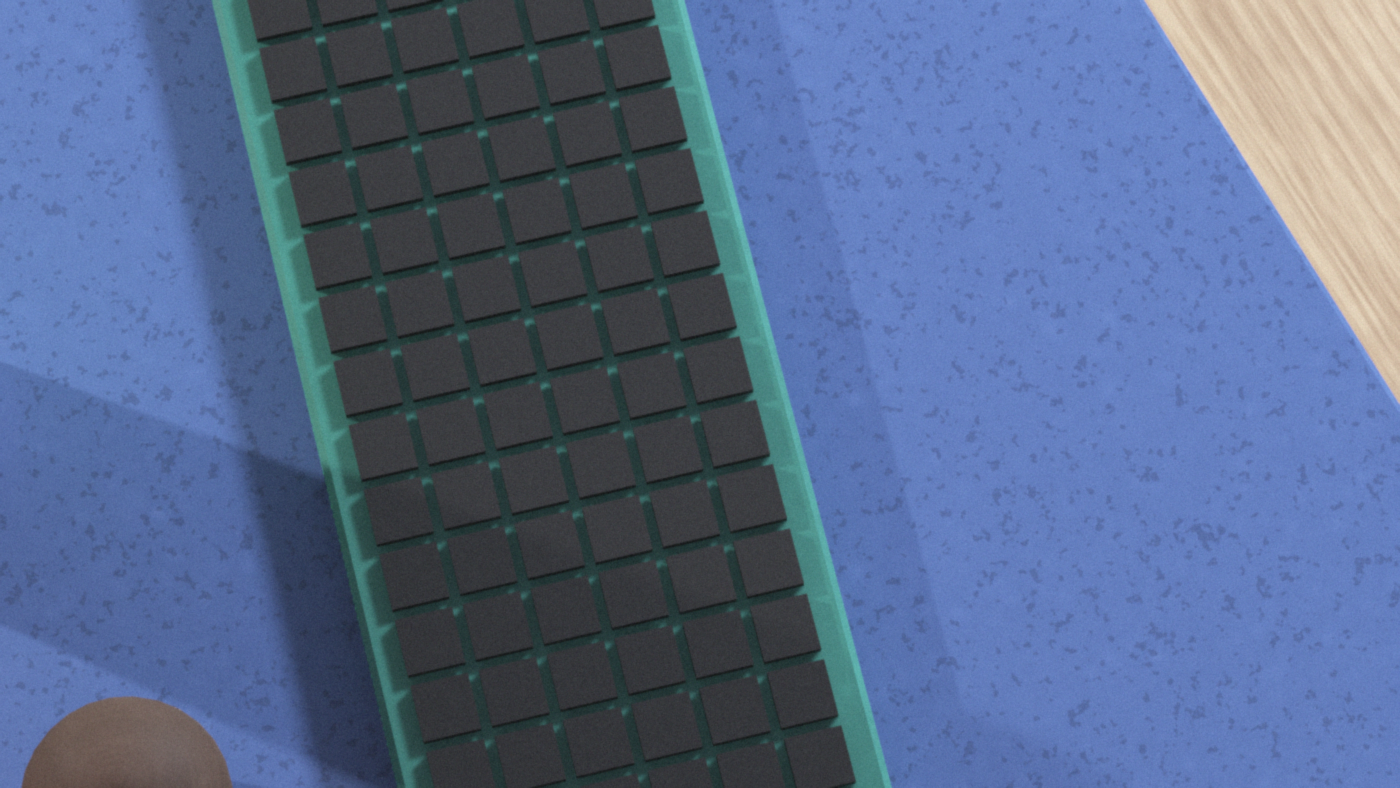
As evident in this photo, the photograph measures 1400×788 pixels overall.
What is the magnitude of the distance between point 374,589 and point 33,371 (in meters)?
0.118

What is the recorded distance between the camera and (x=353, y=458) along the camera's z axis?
144.2cm

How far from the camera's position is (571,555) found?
1.432 m

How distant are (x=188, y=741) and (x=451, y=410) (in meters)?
0.125

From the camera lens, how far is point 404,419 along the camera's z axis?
4.733ft

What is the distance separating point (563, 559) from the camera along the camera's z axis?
1.432m

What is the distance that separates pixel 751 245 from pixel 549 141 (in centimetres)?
6.4

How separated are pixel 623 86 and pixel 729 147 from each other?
0.037 m

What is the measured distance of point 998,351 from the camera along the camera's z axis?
57.89 inches

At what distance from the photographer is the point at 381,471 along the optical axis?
1438mm

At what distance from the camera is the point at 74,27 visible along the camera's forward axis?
1.493m

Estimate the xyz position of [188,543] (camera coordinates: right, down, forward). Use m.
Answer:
(-0.141, 0.041, 1.448)

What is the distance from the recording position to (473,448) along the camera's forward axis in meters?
1.441

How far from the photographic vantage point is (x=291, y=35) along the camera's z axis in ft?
4.852

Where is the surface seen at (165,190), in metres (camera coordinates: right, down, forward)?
(-0.151, -0.057, 1.479)

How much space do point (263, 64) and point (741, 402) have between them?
16.6cm

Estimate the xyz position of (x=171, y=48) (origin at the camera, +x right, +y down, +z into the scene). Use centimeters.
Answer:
(-15.0, -9.8, 149.2)

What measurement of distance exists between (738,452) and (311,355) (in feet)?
0.399
